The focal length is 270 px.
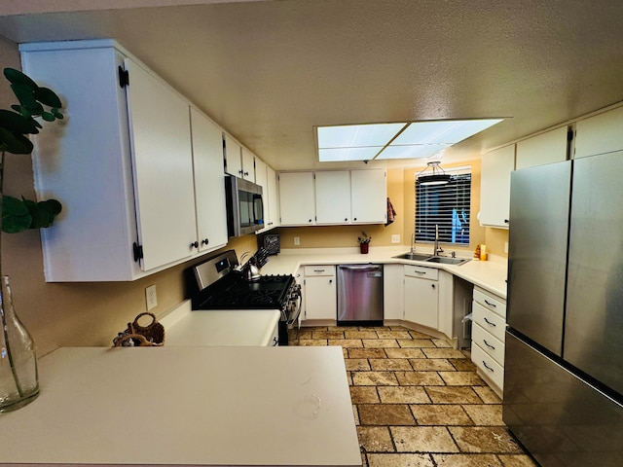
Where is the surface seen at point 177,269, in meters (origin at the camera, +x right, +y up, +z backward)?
(-0.91, -0.25, -1.81)

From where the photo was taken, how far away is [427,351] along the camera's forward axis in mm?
2951

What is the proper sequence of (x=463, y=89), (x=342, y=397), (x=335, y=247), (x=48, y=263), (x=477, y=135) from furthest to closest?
1. (x=335, y=247)
2. (x=477, y=135)
3. (x=463, y=89)
4. (x=48, y=263)
5. (x=342, y=397)

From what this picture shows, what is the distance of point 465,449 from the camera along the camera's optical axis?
5.69 feet

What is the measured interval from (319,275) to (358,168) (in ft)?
5.20

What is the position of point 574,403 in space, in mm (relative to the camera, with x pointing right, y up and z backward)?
(1319, -851, -1332)

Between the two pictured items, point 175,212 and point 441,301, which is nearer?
point 175,212

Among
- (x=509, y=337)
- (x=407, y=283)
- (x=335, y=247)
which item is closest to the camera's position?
(x=509, y=337)

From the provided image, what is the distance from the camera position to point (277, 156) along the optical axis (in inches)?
109

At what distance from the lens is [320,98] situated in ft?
4.58

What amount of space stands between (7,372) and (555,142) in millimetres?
3200

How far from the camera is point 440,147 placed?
2590mm

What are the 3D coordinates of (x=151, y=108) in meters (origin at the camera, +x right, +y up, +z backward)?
(-0.63, 0.49, -1.05)

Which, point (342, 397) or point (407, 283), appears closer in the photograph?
point (342, 397)

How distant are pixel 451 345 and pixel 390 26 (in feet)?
10.6

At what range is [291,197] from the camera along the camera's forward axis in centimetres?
374

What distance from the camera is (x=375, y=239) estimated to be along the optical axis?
412 cm

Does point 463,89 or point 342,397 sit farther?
point 463,89

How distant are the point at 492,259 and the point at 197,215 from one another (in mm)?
3277

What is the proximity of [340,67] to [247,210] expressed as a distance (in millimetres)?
1290

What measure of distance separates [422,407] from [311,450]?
76.8 inches

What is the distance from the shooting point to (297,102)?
1.44 m

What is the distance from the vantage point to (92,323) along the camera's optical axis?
1161 millimetres
